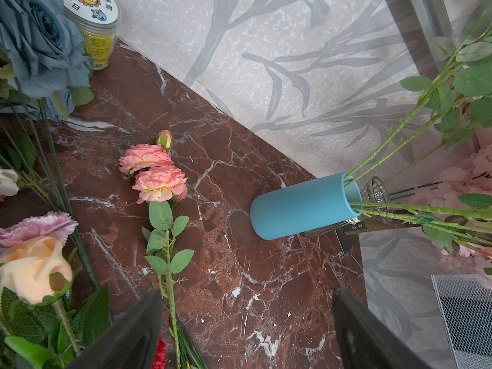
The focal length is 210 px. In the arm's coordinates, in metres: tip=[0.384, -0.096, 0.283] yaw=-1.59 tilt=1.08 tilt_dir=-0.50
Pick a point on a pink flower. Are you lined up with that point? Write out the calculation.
Pink flower: pixel (159, 182)
Going straight down, the gripper lands at: (117, 290)
Error right in the picture ≈ 0.009 m
Error up in the picture ≈ 0.129 m
Picture right, in the arm's axes = (cos(yaw), sin(yaw)) = (cos(-1.59), sin(-1.59)) = (-0.019, -1.000)
Picture up, in the arm's axes = (-sin(yaw), cos(yaw)) = (1.000, -0.019)
Move = error right · picture right + error up · picture up = 0.009 · (-0.019, -1.000) + 0.129 · (1.000, -0.019) = (0.129, -0.011) m
Goal = tip + move = (0.384, -0.096) + (0.129, -0.011) = (0.513, -0.107) m
Distance to move = √(0.129² + (-0.011)²) = 0.129 m
Lined up (within 0.02 m)? 0.129 ≥ 0.02, so no
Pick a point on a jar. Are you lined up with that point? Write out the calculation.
Jar: pixel (95, 16)
Going straight down, the gripper lands at: (117, 290)
Error right in the picture ≈ -0.118 m
Error up in the picture ≈ 0.319 m
Picture right, in the arm's axes = (cos(yaw), sin(yaw)) = (cos(-1.59), sin(-1.59)) = (-0.019, -1.000)
Picture up, in the arm's axes = (-sin(yaw), cos(yaw)) = (1.000, -0.019)
Move = error right · picture right + error up · picture up = -0.118 · (-0.019, -1.000) + 0.319 · (1.000, -0.019) = (0.321, 0.112) m
Goal = tip + move = (0.384, -0.096) + (0.321, 0.112) = (0.705, 0.016) m
Distance to move = √(0.321² + 0.112²) = 0.340 m
Lined up (within 0.02 m)? 0.340 ≥ 0.02, so no
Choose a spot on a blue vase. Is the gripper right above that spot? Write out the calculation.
Blue vase: pixel (304, 206)
Going straight down, the gripper lands at: (117, 290)
Error right in the picture ≈ 0.237 m
Error up in the picture ≈ 0.125 m
Picture right, in the arm's axes = (cos(yaw), sin(yaw)) = (cos(-1.59), sin(-1.59)) = (-0.019, -1.000)
Picture up, in the arm's axes = (-sin(yaw), cos(yaw)) = (1.000, -0.019)
Move = error right · picture right + error up · picture up = 0.237 · (-0.019, -1.000) + 0.125 · (1.000, -0.019) = (0.120, -0.239) m
Goal = tip + move = (0.384, -0.096) + (0.120, -0.239) = (0.504, -0.335) m
Distance to move = √(0.120² + (-0.239)²) = 0.267 m
Lined up (within 0.02 m)? 0.267 ≥ 0.02, so no
